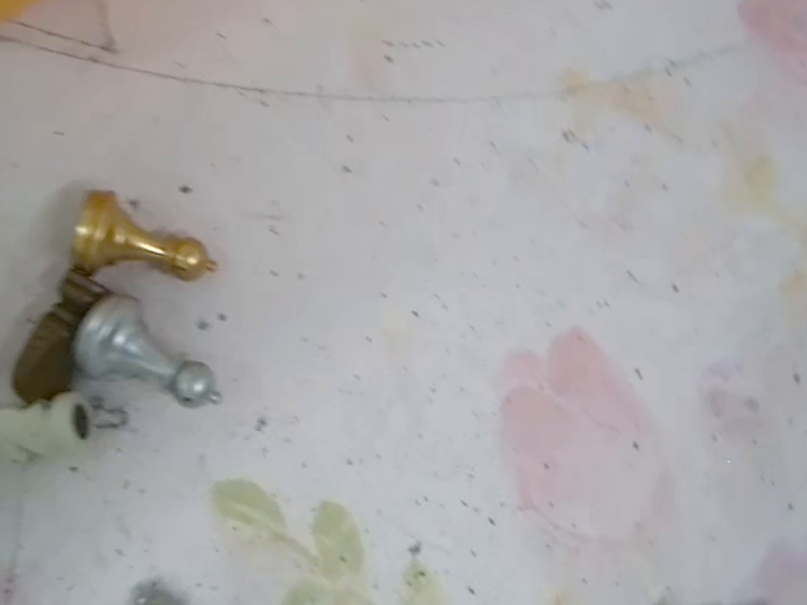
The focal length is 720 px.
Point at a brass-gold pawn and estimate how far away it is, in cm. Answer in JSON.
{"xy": [111, 242], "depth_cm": 21.3}
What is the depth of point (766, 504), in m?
0.24
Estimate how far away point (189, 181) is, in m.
0.24
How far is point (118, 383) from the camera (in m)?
0.23
